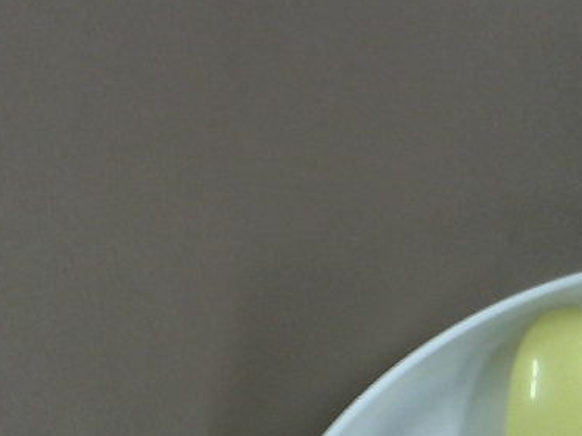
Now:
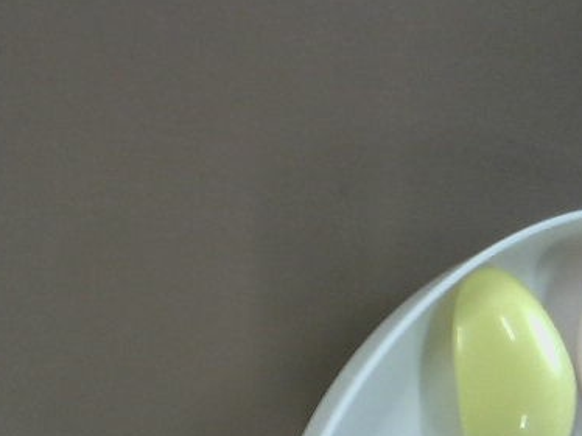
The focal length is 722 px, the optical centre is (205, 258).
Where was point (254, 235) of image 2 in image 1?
[399, 286]
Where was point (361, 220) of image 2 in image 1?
[530, 271]
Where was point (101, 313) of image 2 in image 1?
[218, 371]
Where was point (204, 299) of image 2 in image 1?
[337, 359]
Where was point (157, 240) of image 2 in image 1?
[285, 288]
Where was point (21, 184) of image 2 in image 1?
[133, 220]
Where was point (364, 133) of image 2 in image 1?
[536, 168]
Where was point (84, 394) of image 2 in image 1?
out of view
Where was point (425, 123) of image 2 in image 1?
out of view
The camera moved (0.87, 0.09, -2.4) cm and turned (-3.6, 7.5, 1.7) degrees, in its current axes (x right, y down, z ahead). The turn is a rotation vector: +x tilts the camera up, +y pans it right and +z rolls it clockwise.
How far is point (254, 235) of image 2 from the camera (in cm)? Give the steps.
Match in image 1: (399, 286)
Lens distortion: small
Corrected for the turn = (399, 286) rotated by (3.6, -7.5, -1.7) degrees = (301, 236)
Disparity in x = 301 - 254 = 47 px
Pixels from centre = 301 - 205 = 96 px
Depth = (focal length * move right - pixels from centre * move ahead) / disparity = (722 * 0.87 - 96 * (-2.4)) / 47 = (628.14 - (-230.4)) / 47 = 858.54 / 47 = 18.3 cm
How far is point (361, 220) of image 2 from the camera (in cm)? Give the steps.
Match in image 1: (530, 271)
Lens distortion: small
Corrected for the turn = (530, 271) rotated by (3.6, -7.5, -1.7) degrees = (422, 218)
Disparity in x = 422 - 361 = 61 px
Pixels from centre = 422 - 205 = 217 px
Depth = (focal length * move right - pixels from centre * move ahead) / disparity = (722 * 0.87 - 217 * (-2.4)) / 61 = (628.14 - (-520.8)) / 61 = 1148.94 / 61 = 18.8 cm
